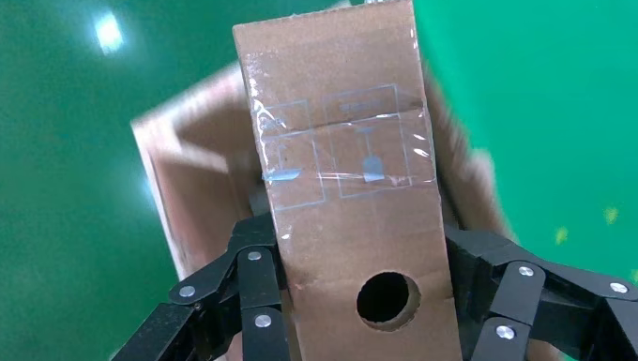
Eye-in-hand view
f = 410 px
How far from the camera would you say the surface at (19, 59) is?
Roughly 66 cm.
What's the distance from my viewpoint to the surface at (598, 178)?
Roughly 49 cm.
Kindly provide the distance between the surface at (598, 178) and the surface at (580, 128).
Roughly 6 cm.
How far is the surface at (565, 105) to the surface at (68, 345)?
Roughly 77 cm.
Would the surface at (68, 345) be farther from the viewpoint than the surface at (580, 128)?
Yep.
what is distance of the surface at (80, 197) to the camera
Roughly 62 cm.
